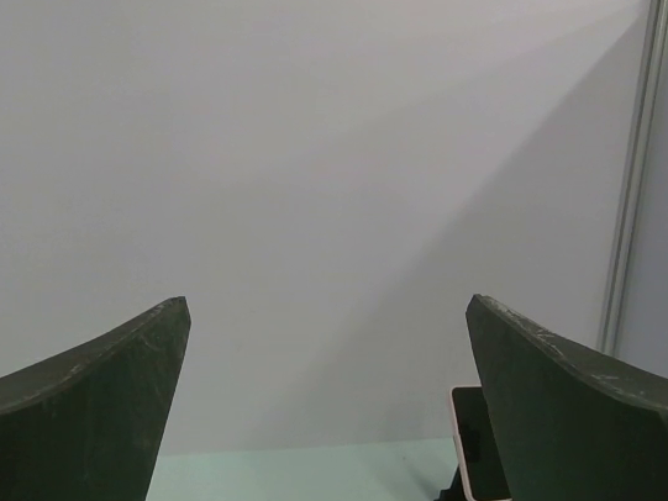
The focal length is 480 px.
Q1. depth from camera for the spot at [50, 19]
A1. I'd estimate 60.5 centimeters.

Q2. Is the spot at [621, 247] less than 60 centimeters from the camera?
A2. Nope

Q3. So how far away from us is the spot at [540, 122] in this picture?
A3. About 89.0 centimeters from the camera.

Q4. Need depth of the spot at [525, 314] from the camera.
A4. Its depth is about 94.7 centimeters.

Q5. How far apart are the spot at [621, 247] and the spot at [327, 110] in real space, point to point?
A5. I get 69.2 centimeters.

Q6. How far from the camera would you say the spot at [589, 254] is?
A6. I'd say 98.0 centimeters.

